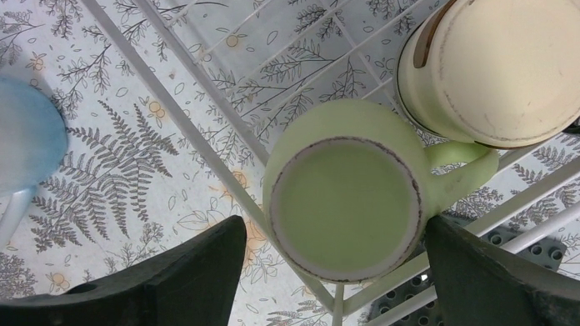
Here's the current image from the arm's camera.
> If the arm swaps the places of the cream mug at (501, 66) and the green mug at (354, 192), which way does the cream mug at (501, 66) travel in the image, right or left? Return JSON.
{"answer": "left"}
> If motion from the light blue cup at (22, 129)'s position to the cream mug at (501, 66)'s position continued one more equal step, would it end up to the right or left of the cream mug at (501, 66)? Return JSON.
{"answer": "right"}
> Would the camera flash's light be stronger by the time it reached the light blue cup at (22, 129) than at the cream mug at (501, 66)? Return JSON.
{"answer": "no"}
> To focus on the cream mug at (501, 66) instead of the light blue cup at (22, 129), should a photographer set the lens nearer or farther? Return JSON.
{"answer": "nearer"}
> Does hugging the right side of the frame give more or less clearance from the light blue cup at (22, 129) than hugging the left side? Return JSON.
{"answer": "more"}
